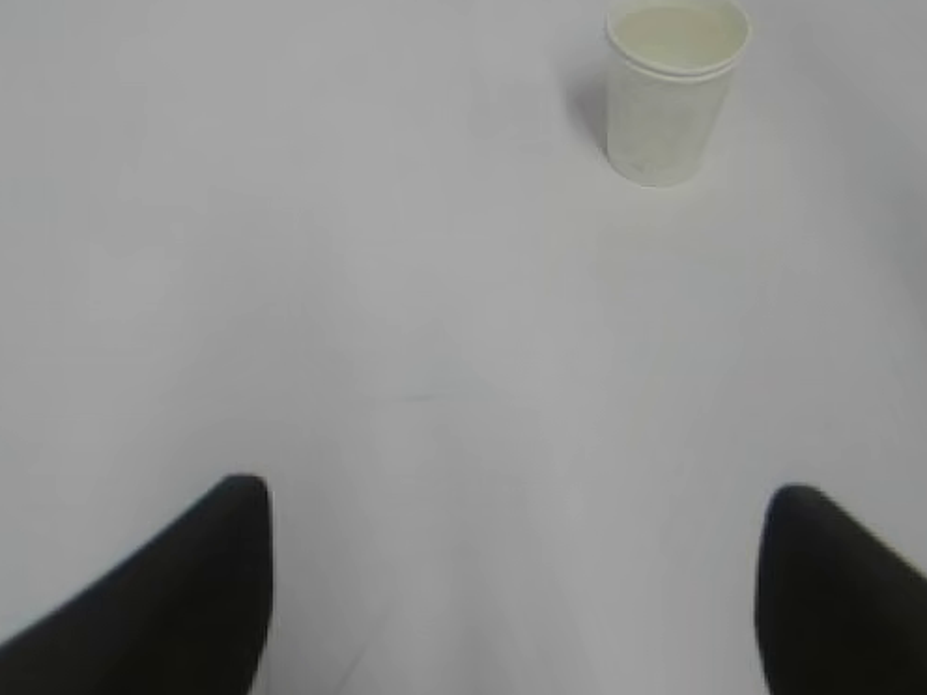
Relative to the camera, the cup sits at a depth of 464 mm.
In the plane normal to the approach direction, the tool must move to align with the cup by 82 mm right and 21 mm up.
